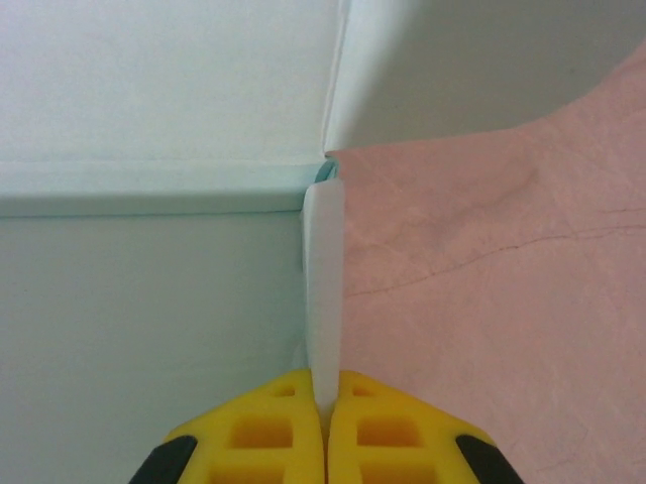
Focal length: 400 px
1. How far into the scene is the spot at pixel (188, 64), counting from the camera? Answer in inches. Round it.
5
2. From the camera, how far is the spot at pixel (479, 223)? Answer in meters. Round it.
0.13
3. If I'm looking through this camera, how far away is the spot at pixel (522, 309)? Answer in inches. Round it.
5
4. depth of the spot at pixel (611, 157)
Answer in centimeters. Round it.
14
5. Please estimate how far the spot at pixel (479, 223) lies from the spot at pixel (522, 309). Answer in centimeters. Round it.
3
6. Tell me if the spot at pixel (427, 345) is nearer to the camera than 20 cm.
yes
